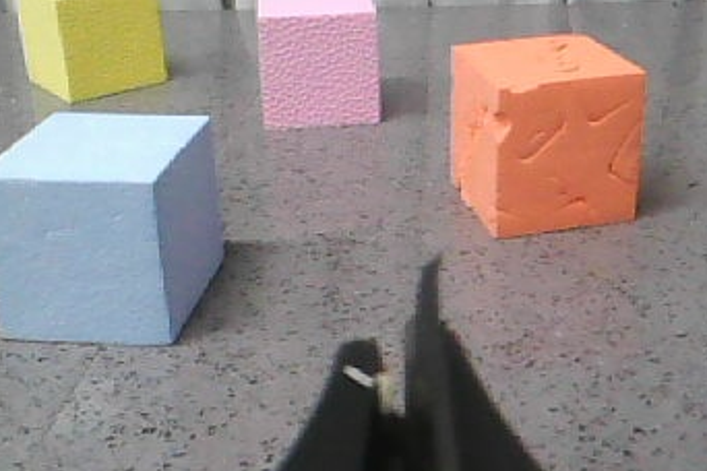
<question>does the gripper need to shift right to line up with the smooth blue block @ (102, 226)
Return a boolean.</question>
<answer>False</answer>
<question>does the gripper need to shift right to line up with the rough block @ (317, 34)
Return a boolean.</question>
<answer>False</answer>
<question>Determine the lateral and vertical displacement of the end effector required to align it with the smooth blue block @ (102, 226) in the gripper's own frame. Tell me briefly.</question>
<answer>Move the gripper 9.2cm to the left and 6.8cm down.</answer>
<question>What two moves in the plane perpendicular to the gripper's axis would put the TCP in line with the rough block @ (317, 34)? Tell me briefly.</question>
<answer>Move 3.8cm to the left and 5.9cm down.</answer>
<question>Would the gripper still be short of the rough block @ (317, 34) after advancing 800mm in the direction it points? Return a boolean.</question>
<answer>False</answer>
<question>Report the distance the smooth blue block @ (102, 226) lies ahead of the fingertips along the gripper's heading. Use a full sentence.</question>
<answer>The forward distance from the fingertips along the approach axis to the smooth blue block @ (102, 226) is 19.1cm.</answer>
